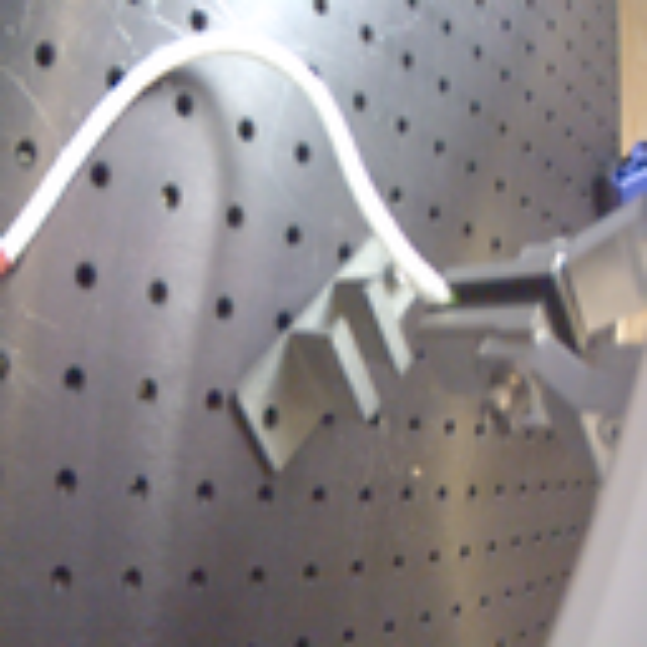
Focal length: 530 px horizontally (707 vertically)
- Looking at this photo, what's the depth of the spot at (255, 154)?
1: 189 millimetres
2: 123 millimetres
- 1
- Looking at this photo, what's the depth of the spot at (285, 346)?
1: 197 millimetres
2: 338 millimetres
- 1
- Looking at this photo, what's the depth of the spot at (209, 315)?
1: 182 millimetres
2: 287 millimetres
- 1
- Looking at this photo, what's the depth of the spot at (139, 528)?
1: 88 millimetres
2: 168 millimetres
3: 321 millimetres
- 2
